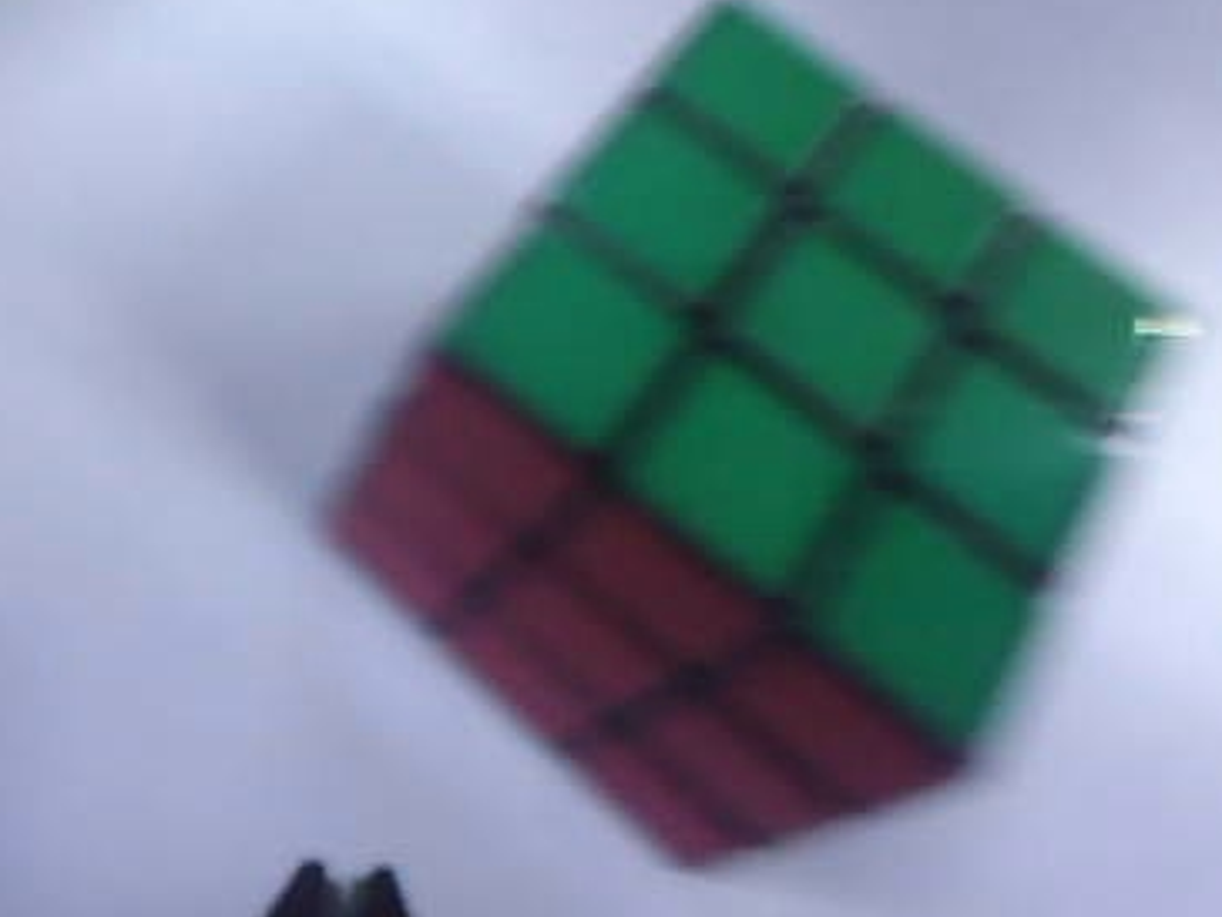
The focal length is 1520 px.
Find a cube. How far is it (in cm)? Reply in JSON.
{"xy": [726, 478], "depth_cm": 13.1}
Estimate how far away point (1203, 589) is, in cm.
20.7
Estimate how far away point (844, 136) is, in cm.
15.3
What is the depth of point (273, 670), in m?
0.168
